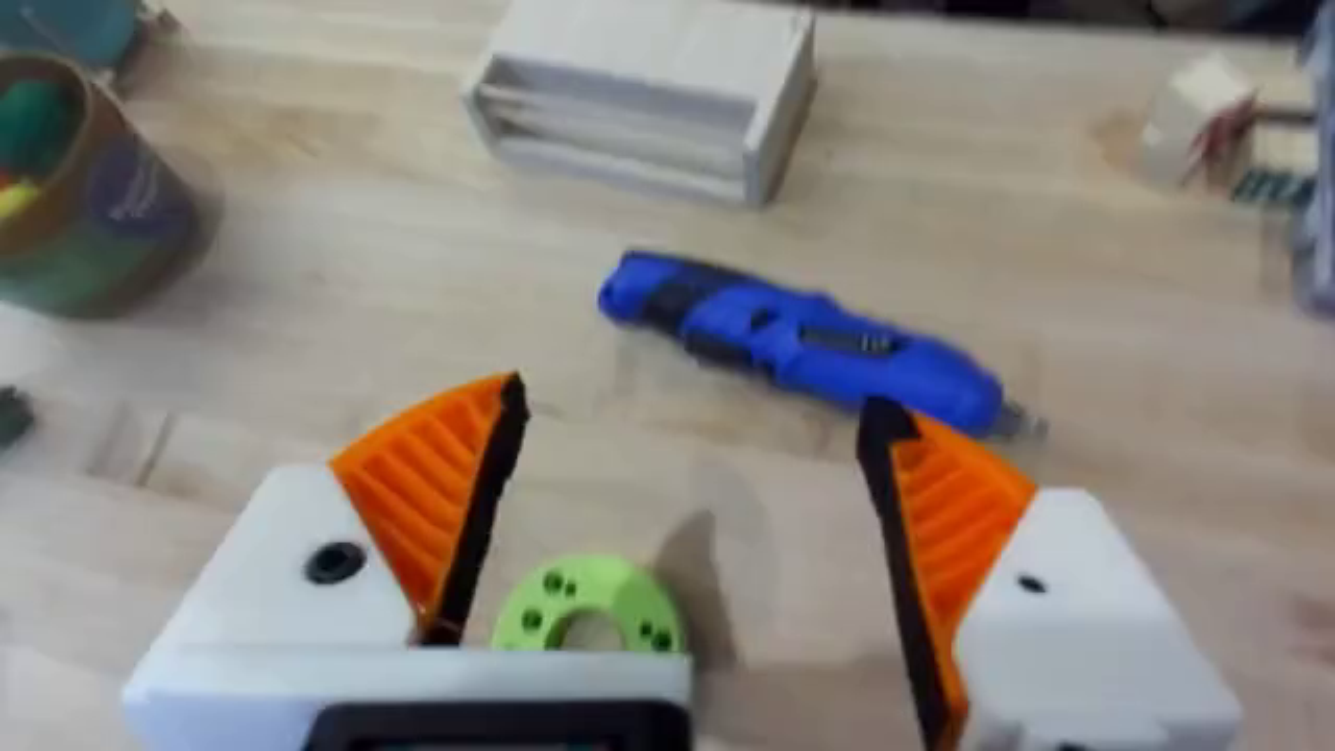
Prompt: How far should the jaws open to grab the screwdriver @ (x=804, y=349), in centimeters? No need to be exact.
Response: Around 5 cm, I'd say.

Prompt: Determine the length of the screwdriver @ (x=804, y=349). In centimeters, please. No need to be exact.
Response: Somewhere around 22 cm.

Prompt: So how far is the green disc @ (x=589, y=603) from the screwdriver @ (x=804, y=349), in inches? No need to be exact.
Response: approx 6 in

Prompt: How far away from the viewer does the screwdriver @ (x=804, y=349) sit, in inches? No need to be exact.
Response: About 14 in.

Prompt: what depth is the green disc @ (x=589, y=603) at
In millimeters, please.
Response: The green disc @ (x=589, y=603) sits about 343 mm away.

